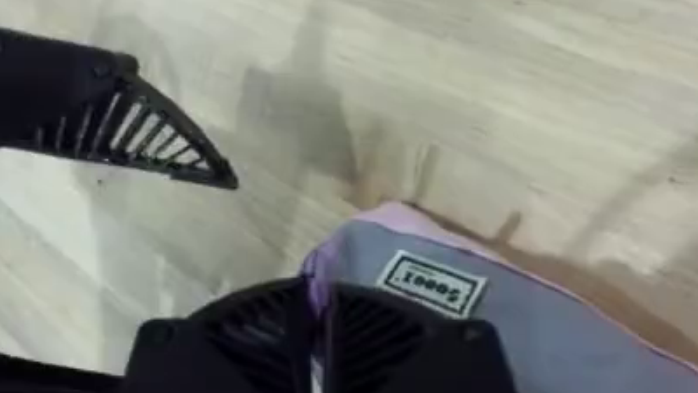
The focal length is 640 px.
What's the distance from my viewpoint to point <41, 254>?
0.461 m
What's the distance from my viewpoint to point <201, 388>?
0.129 m
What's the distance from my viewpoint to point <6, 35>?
0.210 m
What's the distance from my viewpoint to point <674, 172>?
0.262 m
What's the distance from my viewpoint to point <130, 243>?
0.415 m
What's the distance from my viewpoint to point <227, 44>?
0.376 m
